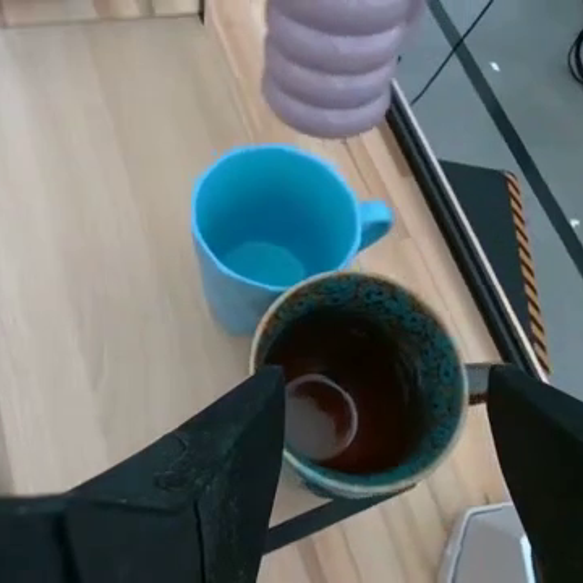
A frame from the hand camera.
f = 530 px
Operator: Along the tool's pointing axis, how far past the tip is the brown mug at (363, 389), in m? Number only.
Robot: 0.180
